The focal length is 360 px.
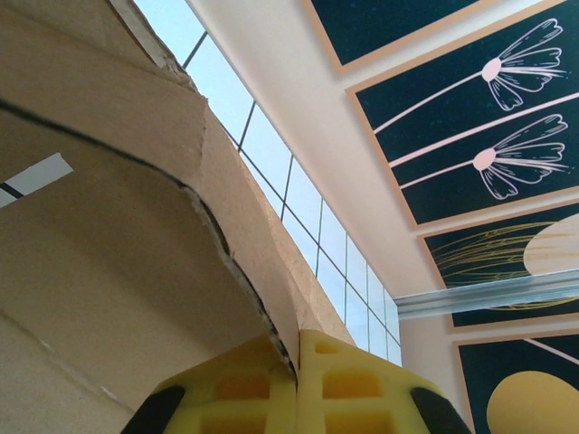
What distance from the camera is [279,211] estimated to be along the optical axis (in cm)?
44.9

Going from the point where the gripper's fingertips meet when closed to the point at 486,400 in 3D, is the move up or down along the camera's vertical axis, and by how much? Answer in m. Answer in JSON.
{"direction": "down", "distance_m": 0.322}

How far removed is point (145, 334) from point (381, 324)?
1.868ft

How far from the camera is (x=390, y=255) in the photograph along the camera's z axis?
0.755 meters

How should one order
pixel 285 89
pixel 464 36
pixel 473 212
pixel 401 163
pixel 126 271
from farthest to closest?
pixel 473 212
pixel 401 163
pixel 285 89
pixel 464 36
pixel 126 271

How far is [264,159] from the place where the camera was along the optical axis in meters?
0.451

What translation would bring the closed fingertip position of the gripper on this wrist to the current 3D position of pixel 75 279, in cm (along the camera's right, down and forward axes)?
(-11.6, -0.1, 9.9)

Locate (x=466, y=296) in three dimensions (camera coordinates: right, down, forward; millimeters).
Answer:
(411, 177, 818)

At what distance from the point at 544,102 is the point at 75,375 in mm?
587

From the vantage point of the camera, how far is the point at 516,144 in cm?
52.3

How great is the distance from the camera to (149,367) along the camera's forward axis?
21.8 cm

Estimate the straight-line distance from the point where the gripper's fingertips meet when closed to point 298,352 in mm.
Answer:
18

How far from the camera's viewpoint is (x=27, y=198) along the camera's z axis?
0.590 ft

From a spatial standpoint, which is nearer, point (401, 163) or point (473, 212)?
point (401, 163)

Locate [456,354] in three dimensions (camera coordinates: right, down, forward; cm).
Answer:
(36.7, 29.6, 77.3)

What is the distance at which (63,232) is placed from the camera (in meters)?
0.188

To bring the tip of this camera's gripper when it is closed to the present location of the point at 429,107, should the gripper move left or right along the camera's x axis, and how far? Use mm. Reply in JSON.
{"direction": "right", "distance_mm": 195}

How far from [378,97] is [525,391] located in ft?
2.050

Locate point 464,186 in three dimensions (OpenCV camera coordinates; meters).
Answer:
(0.295, -0.054, 0.594)

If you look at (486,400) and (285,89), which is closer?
(285,89)

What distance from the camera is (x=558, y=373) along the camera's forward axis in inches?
26.38

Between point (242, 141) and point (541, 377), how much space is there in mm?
717

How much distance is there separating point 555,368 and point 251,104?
739 millimetres

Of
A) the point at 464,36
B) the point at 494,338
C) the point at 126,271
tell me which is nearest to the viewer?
the point at 126,271

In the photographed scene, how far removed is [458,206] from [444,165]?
10.6cm

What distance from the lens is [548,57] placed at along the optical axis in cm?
42.9
